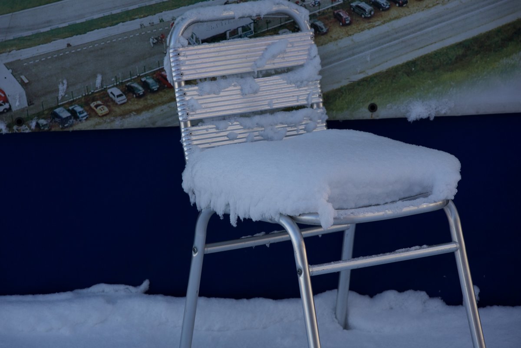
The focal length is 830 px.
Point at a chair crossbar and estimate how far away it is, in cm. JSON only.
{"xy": [382, 258], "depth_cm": 170.2}
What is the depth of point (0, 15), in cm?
230.3
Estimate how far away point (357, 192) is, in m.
1.700
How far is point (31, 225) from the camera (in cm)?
252.3
